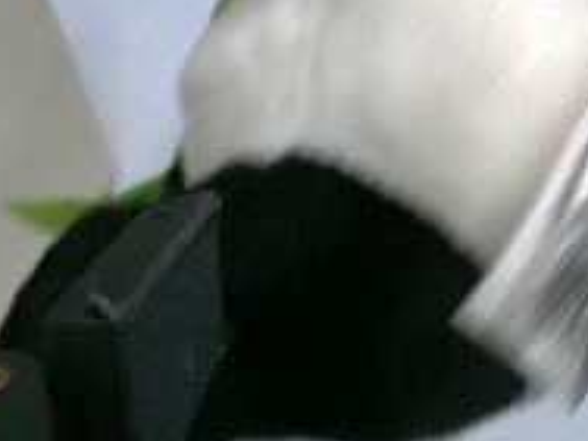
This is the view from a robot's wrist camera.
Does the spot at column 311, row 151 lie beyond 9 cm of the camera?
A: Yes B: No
A
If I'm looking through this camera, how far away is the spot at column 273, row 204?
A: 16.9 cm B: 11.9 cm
B
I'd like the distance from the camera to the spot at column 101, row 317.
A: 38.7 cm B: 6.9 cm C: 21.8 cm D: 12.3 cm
B
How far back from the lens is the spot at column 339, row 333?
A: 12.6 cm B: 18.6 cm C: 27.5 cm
A
